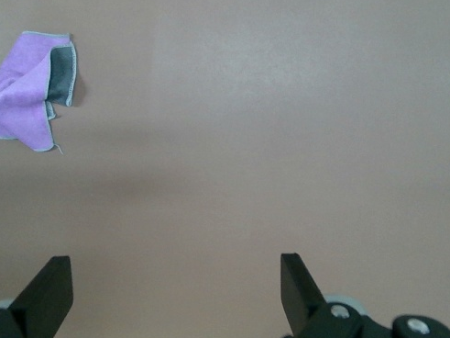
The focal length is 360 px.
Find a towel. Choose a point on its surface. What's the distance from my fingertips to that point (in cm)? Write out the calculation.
Where the fingertips would meet: pixel (177, 258), depth ≈ 16.4 cm
Towel: pixel (35, 77), depth ≈ 57.5 cm
Ahead = object depth - fingertip depth = 57.5 - 16.4 = 41.1 cm
Right of the fingertips ≈ -25.9 cm
Down from the fingertips ≈ -14.3 cm
Distance = √(ahead² + right² + down²) = √(41.1² + (-25.9)² + (-14.3)²) = 50.6 cm
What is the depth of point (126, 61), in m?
0.609
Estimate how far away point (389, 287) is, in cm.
66.8
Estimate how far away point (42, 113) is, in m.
0.600
